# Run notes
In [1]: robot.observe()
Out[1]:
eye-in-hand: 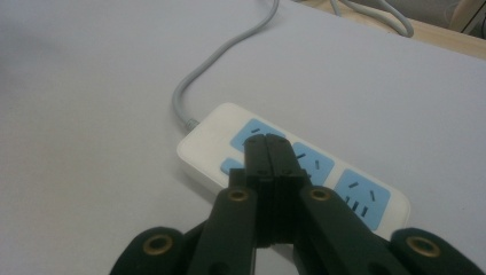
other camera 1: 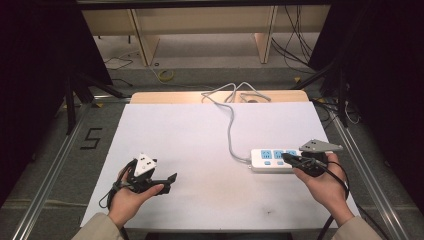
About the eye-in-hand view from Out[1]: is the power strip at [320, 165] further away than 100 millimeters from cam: yes
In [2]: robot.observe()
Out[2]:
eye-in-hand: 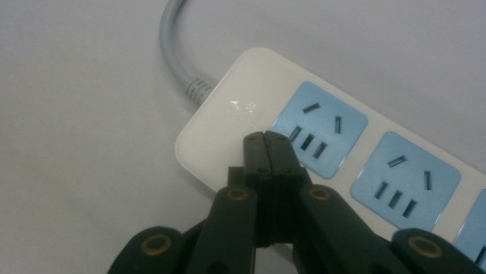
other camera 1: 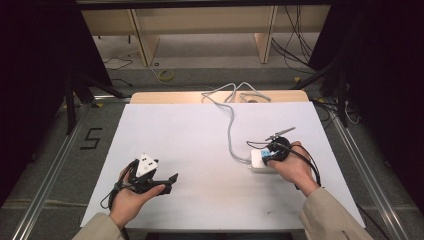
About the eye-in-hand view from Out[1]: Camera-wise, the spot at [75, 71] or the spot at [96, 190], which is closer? the spot at [96, 190]
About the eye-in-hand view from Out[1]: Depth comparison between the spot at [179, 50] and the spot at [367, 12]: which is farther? the spot at [367, 12]
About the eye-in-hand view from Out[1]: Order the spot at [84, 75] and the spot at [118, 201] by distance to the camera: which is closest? the spot at [118, 201]
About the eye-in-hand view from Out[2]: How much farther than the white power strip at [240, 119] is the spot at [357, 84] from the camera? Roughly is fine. approximately 31 millimeters
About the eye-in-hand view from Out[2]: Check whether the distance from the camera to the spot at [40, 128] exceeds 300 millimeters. no
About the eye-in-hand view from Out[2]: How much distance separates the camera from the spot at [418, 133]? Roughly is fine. approximately 140 millimeters
